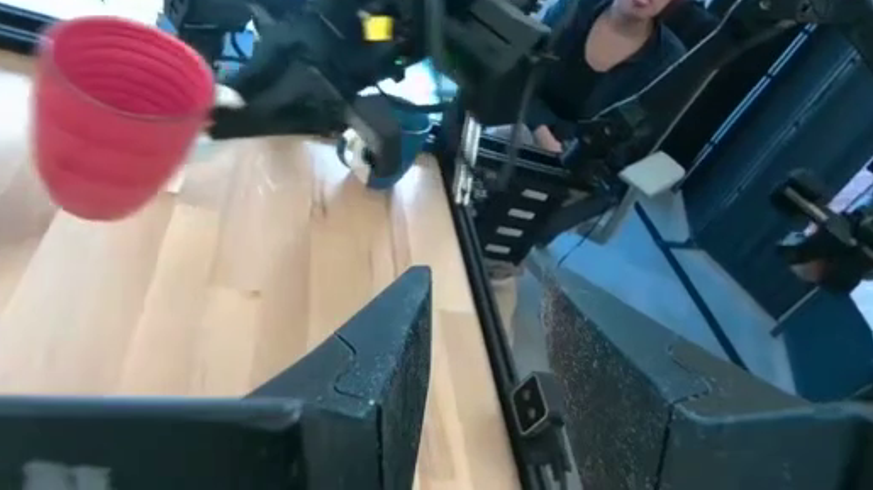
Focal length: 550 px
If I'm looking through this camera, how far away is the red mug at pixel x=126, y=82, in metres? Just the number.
0.332

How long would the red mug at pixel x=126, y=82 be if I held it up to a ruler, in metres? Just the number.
0.119

